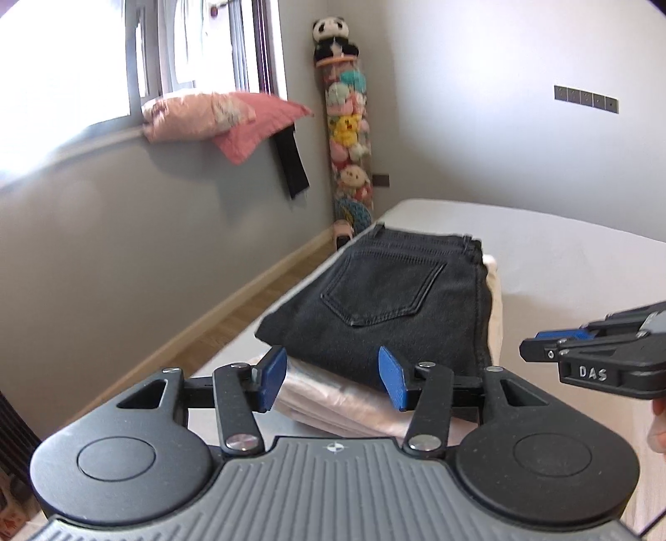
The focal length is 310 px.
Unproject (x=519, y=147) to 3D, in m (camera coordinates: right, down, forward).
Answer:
(1.064, -0.744, 1.433)

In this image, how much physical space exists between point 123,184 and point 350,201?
136.3cm

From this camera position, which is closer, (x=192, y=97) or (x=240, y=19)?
(x=192, y=97)

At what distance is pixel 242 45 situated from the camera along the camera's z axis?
1.566 meters

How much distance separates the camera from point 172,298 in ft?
3.772

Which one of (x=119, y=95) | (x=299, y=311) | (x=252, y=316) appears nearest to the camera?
(x=299, y=311)

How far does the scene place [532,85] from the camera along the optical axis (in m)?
1.212

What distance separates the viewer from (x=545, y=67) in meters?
1.108

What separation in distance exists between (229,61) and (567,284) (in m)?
2.319

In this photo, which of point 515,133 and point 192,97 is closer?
point 192,97

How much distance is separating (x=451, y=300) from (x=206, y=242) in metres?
1.169

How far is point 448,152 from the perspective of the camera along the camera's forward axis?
1.670 m

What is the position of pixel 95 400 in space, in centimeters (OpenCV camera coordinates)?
(-91.5, 47.6, 85.7)

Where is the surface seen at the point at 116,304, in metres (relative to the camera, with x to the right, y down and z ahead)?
(-0.793, 0.100, 0.925)

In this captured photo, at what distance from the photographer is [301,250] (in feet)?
5.973

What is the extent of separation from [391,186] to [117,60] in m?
1.741

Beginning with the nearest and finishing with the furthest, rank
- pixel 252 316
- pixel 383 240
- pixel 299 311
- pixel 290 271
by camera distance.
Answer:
pixel 299 311, pixel 383 240, pixel 252 316, pixel 290 271

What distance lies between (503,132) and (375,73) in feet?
2.823

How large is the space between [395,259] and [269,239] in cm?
128.0

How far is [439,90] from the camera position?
1.509m

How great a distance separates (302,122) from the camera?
1612mm

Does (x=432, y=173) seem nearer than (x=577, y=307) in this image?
No

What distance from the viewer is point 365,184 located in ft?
6.215
